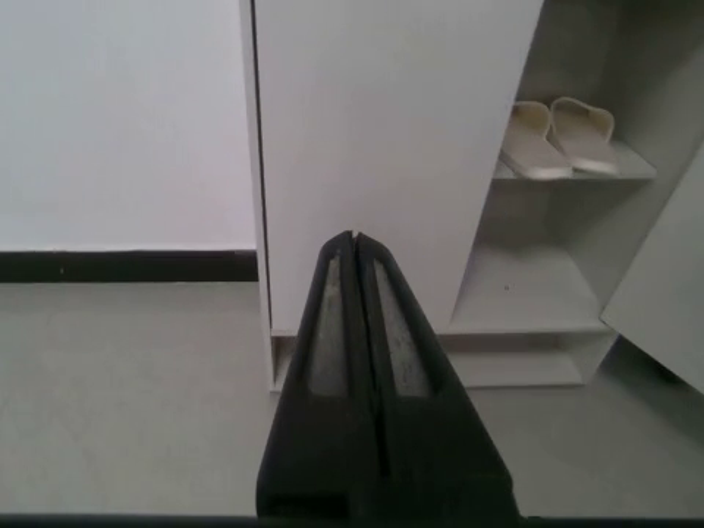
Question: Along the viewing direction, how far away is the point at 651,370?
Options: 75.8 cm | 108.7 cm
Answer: 75.8 cm

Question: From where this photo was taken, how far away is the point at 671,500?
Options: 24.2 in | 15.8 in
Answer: 24.2 in

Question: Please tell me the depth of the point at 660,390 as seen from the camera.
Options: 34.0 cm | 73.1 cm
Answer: 73.1 cm

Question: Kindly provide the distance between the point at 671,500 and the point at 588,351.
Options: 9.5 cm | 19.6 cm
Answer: 19.6 cm

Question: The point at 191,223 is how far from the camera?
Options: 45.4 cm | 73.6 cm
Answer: 73.6 cm

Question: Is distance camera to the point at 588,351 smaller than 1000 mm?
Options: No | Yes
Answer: Yes

